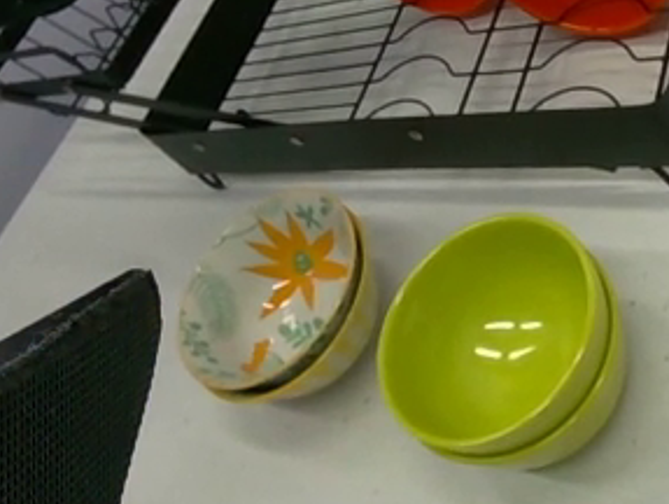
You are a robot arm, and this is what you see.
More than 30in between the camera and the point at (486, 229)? nope
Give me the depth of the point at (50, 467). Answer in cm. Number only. 11.6
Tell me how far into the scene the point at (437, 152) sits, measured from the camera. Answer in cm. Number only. 51.6
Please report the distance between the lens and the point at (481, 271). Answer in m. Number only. 0.431
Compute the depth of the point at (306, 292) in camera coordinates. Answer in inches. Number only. 21.4
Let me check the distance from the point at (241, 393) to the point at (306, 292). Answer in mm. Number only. 81
